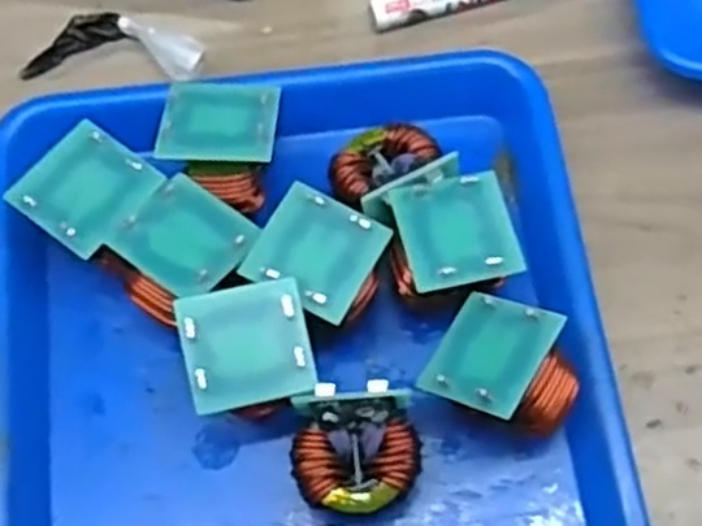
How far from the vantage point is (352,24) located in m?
0.50

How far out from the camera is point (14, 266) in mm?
404

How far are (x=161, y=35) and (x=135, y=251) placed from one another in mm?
142

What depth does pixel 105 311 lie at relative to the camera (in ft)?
1.36

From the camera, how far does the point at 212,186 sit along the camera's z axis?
40.8cm

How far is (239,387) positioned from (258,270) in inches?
1.84

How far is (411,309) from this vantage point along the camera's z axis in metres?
0.41

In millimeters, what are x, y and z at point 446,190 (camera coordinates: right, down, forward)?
(40, -29, 388)

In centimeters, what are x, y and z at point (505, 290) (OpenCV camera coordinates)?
(6.9, 1.3, 41.4)

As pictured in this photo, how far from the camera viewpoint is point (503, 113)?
0.44 m

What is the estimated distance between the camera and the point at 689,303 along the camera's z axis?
41.1 cm

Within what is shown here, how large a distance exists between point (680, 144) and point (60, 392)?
0.30 meters

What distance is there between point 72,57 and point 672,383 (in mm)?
327

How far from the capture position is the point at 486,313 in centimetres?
36.5

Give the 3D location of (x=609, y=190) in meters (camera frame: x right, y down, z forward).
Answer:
(0.123, -0.034, 0.440)

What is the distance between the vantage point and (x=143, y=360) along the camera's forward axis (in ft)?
1.33

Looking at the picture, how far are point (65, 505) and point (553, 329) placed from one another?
20.4 centimetres
